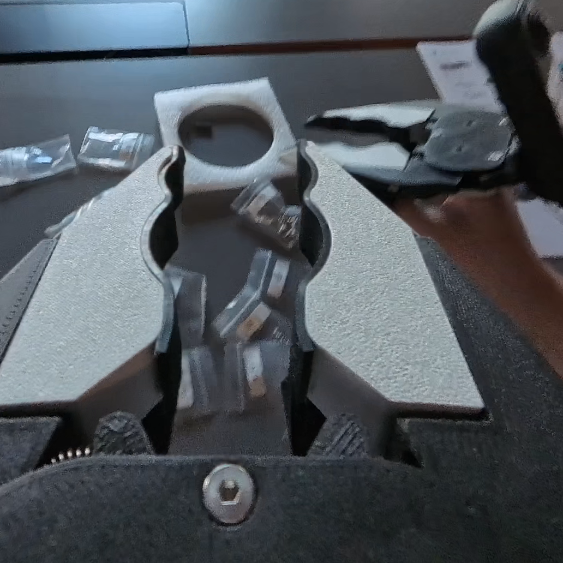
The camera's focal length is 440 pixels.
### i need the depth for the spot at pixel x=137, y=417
In camera coordinates, the spot at pixel x=137, y=417 has a depth of 3.1 in.

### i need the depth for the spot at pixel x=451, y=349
In camera coordinates, the spot at pixel x=451, y=349 has a depth of 3.0 in.

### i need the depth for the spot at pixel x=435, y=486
In camera coordinates, the spot at pixel x=435, y=486 has a depth of 2.3 in.

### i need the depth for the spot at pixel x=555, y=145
In camera coordinates, the spot at pixel x=555, y=145 has a depth of 9.6 in.

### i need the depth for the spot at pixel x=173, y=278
In camera coordinates, the spot at pixel x=173, y=278 has a depth of 13.1 in.

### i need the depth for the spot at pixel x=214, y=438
In camera coordinates, the spot at pixel x=214, y=438 has a depth of 11.7 in.

